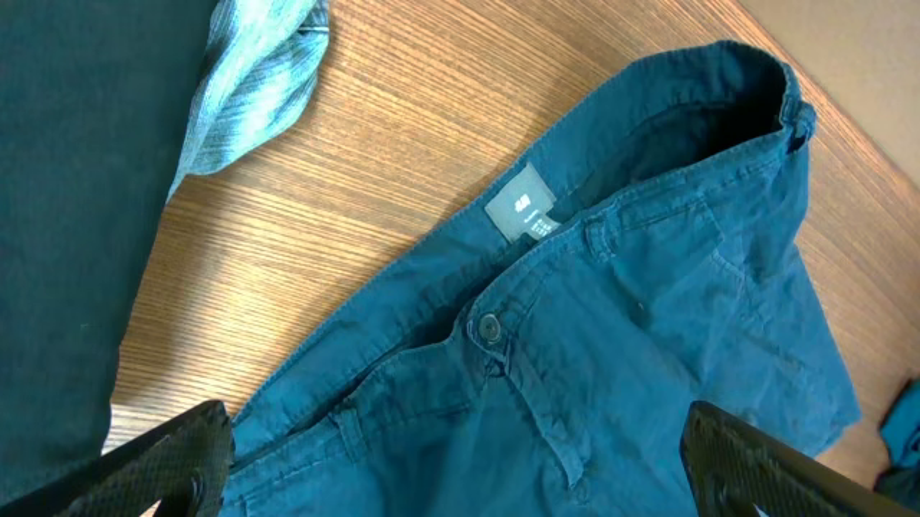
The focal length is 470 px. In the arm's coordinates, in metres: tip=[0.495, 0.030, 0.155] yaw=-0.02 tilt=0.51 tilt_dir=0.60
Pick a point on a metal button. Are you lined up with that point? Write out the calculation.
Metal button: at (490, 328)
Where the gripper would land: (328, 273)
Offset right in the image ~ 0.073 m
Offset up in the image ~ -0.025 m
Image right, in the arm's axes = (cos(yaw), sin(yaw)) = (cos(-0.02), sin(-0.02)) = (1.000, -0.020)
Image up, in the arm's axes = (-sin(yaw), cos(yaw)) = (0.020, 1.000)
Move = offset right * image right + offset up * image up = 0.073 * (1.000, -0.020) + (-0.025) * (0.020, 1.000) = (0.072, -0.026) m
New position = tip + move = (0.495, 0.030) + (0.072, -0.026) = (0.567, 0.004) m
Distance to move = sqrt(0.072**2 + (-0.026)**2) = 0.077 m
Lined up (within 0.02 m)? 0.077 >= 0.02, so no
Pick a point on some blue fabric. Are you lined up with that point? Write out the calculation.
Blue fabric: at (269, 33)
Where the gripper would land: (328, 273)
Offset right in the image ~ -0.025 m
Offset up in the image ~ 0.104 m
Image right, in the arm's axes = (cos(yaw), sin(yaw)) = (cos(-0.02), sin(-0.02)) = (1.000, -0.020)
Image up, in the arm's axes = (-sin(yaw), cos(yaw)) = (0.020, 1.000)
Move = offset right * image right + offset up * image up = -0.025 * (1.000, -0.020) + 0.104 * (0.020, 1.000) = (-0.023, 0.104) m
New position = tip + move = (0.495, 0.030) + (-0.023, 0.104) = (0.472, 0.134) m
Distance to move = sqrt((-0.023)**2 + 0.104**2) = 0.107 m
Lined up (within 0.02 m)? 0.107 >= 0.02, so no
